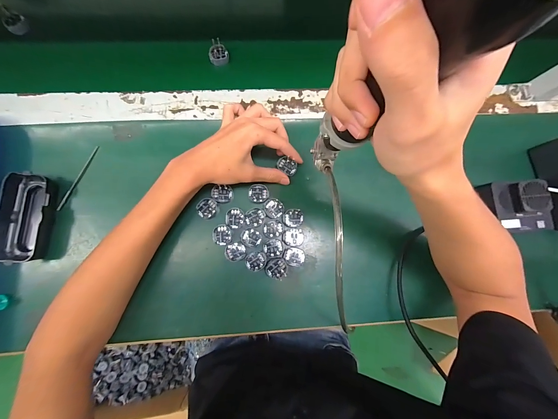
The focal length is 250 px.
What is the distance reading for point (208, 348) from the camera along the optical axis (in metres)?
0.494

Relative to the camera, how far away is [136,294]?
316mm

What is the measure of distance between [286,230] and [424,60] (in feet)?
0.883

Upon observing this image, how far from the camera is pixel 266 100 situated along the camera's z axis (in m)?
0.369

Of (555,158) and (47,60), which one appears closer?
(555,158)

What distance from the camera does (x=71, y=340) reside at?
9.55 inches

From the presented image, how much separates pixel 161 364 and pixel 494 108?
3.538 feet

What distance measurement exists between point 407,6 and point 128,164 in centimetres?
38.5

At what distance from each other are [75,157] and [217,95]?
8.46 inches

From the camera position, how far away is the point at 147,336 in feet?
1.015

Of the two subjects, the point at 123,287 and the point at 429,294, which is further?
the point at 429,294

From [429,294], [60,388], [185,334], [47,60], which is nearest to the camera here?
[60,388]

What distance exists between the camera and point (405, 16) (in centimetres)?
7.8

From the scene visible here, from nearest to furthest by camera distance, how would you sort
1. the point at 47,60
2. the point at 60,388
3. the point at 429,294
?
the point at 60,388 < the point at 429,294 < the point at 47,60

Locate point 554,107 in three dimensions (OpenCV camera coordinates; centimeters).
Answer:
(44.2, -16.3, 40.8)

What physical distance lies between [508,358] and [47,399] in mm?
410

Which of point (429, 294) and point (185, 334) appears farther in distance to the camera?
point (429, 294)

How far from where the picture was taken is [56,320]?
0.799 feet

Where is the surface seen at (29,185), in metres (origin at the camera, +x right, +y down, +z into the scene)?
(-0.325, -0.031, 0.318)

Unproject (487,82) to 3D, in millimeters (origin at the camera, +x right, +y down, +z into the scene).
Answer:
(91, -55, 110)

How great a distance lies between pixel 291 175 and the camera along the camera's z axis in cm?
34.9

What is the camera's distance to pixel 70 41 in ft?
1.910

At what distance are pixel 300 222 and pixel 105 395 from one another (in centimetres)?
93.1
